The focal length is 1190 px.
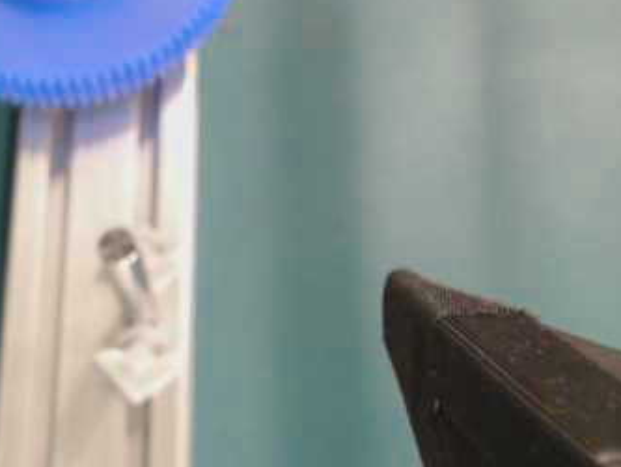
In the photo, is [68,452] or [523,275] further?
[523,275]

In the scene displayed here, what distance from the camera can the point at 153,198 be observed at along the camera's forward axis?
0.406 m

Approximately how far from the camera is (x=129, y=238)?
33.7cm

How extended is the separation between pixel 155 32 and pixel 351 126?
8.5 centimetres

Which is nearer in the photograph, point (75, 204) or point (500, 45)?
point (75, 204)

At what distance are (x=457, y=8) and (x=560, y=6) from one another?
0.039 metres

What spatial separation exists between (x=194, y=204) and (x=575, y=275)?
136 millimetres

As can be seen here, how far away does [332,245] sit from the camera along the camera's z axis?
16.63 inches

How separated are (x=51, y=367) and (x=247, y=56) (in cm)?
14.7

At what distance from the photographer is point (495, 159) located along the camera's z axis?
1.439 ft

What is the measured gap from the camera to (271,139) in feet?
1.442

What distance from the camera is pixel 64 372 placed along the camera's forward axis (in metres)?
0.376

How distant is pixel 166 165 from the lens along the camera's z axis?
0.410 m

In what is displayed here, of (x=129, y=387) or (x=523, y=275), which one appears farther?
(x=523, y=275)

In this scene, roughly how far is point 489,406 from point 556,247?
0.307m

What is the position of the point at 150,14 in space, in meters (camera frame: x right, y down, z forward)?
(-0.054, -0.075, 0.402)

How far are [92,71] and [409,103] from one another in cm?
12.2

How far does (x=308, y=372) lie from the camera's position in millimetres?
403

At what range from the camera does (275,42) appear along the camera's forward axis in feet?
1.501

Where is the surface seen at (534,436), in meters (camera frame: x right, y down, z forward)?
(0.021, 0.019, 0.114)

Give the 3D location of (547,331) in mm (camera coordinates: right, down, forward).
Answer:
(26, 11, 135)
